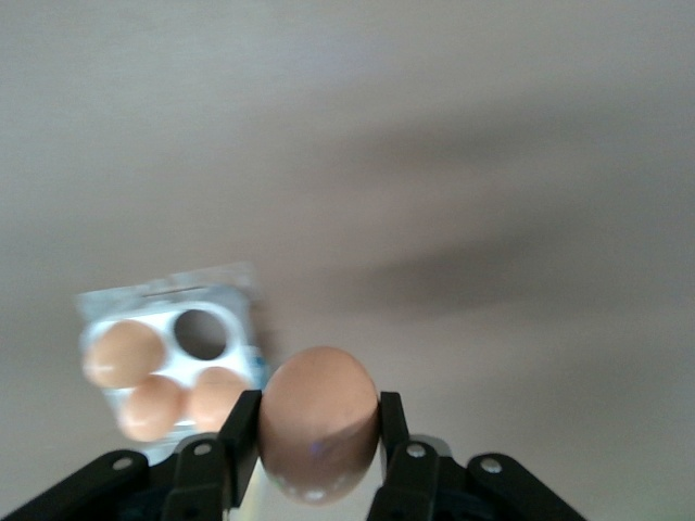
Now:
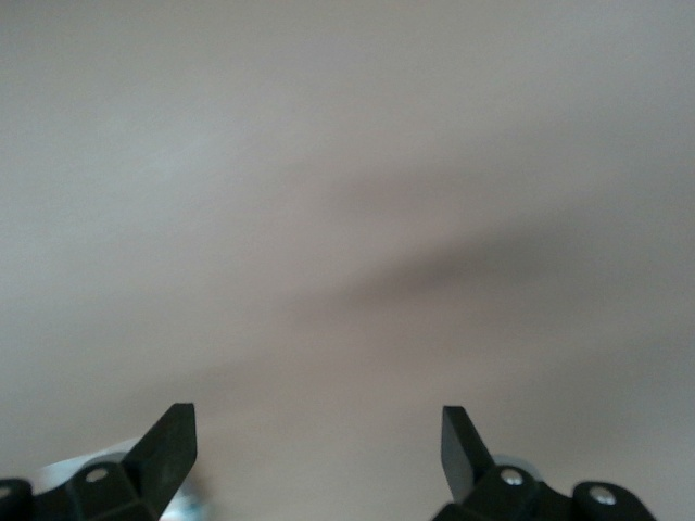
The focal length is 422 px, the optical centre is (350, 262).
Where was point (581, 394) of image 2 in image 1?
out of view
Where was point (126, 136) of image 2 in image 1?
out of view
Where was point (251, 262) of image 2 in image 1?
[394, 23]
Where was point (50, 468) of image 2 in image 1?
[99, 294]
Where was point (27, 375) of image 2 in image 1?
[73, 166]
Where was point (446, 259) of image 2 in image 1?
[664, 49]
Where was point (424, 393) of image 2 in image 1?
[580, 242]
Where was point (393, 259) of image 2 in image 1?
[590, 42]
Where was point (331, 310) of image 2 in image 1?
[489, 111]
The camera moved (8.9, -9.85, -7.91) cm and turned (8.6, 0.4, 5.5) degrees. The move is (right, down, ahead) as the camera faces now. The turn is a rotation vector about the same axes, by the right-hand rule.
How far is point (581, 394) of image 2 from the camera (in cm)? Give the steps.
In image 1: out of view, so can't triangulate
Estimated depth ≈ 36.3 cm
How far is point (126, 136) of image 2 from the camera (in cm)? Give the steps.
In image 1: out of view, so can't triangulate
Estimated depth ≈ 30.6 cm
